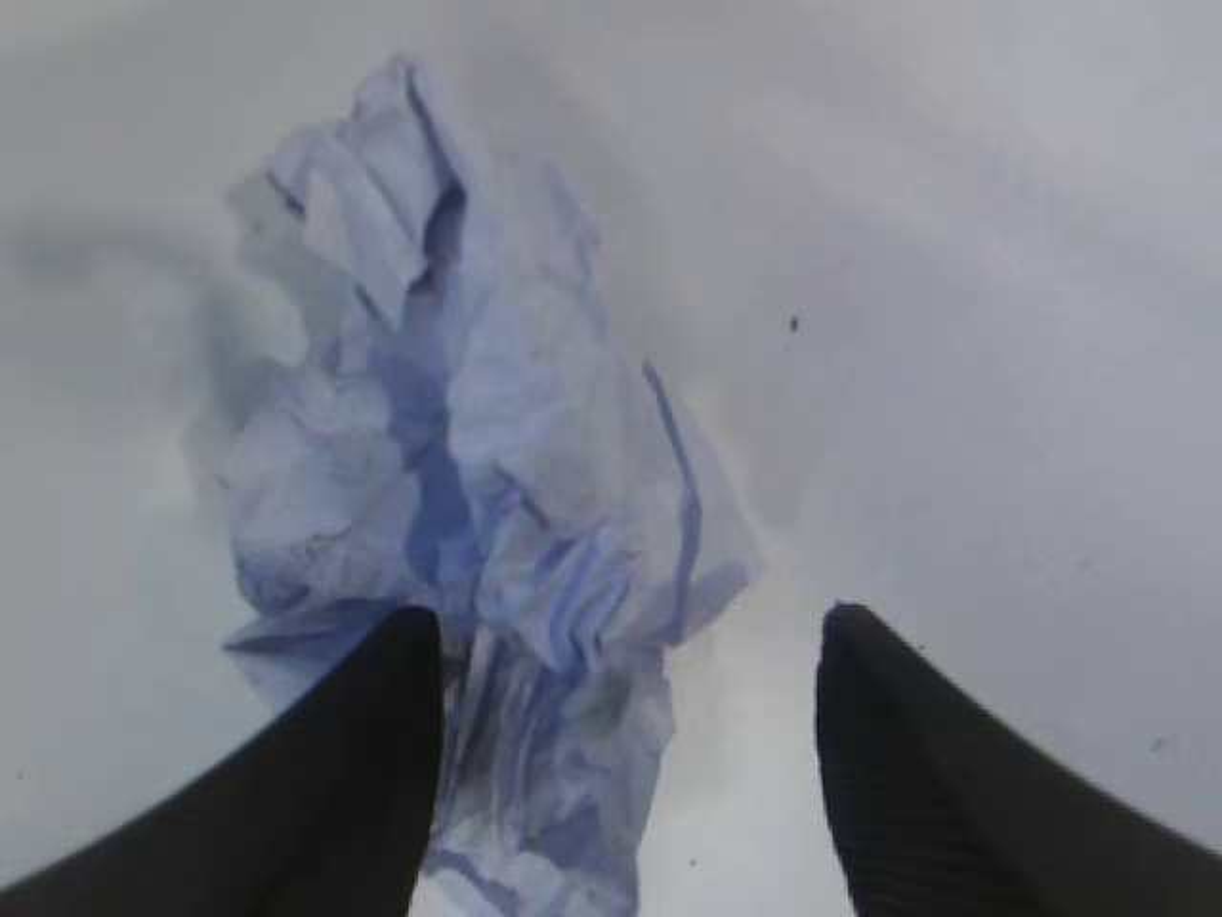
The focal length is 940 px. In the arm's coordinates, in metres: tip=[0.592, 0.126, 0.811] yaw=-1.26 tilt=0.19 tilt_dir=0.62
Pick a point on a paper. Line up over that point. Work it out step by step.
Paper: pixel (489, 400)
Going straight down, the gripper lands at: (637, 586)
Error right in the picture ≈ -0.017 m
Error up in the picture ≈ 0.036 m
Picture right, in the arm's axes = (cos(yaw), sin(yaw)) = (cos(-1.26), sin(-1.26)) = (0.306, -0.952)
Picture up, in the arm's axes = (-sin(yaw), cos(yaw)) = (0.952, 0.306)
Move = error right · picture right + error up · picture up = -0.017 · (0.306, -0.952) + 0.036 · (0.952, 0.306) = (0.029, 0.027) m
Target = tip + move = (0.592, 0.126) + (0.029, 0.027) = (0.621, 0.153) m
Length of the move = √(0.029² + 0.027²) = 0.040 m
Lined up before the move (within 0.02 m)? 0.040 ≥ 0.02, so no
